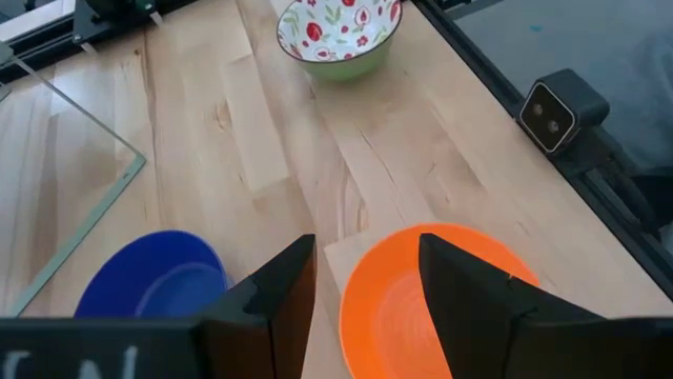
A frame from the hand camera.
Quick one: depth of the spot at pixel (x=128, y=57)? roughly 457 millimeters
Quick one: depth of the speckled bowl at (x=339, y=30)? roughly 369 millimeters
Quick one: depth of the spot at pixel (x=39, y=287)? roughly 312 millimeters
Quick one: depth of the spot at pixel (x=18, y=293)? roughly 316 millimeters
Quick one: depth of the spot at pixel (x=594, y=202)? roughly 246 millimeters
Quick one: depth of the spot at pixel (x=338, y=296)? roughly 254 millimeters
